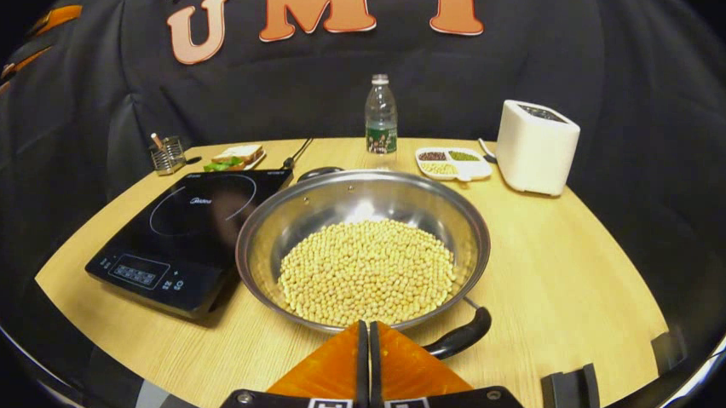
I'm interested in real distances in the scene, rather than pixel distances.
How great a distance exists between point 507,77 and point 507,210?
0.55 meters

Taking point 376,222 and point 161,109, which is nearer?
point 376,222

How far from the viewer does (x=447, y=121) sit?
0.77 meters

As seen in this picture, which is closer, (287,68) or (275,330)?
(275,330)

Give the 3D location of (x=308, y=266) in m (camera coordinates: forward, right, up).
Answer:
(0.300, -0.062, -0.080)

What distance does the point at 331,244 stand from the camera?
1.096ft

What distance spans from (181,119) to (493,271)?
3.500ft

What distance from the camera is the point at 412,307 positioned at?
9.56 inches

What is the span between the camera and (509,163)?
46.5cm

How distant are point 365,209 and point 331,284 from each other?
14.2 cm

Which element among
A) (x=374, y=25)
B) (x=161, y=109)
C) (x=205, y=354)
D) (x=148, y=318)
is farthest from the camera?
(x=161, y=109)

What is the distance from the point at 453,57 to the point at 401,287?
0.74 metres

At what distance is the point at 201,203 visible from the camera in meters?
0.37

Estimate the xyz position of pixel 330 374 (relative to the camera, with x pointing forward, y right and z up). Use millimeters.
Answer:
(88, -13, -77)

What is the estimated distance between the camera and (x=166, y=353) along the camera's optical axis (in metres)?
0.18

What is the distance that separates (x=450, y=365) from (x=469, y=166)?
445 mm

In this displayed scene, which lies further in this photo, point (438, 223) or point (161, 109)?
point (161, 109)

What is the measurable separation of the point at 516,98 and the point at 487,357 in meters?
0.81

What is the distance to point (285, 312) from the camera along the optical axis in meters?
0.19

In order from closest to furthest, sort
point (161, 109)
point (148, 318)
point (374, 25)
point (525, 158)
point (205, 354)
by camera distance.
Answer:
point (205, 354) < point (148, 318) < point (525, 158) < point (374, 25) < point (161, 109)

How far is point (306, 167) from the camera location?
1.960 feet

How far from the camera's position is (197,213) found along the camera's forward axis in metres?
0.34

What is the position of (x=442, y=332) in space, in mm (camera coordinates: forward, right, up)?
(225, 76, -138)
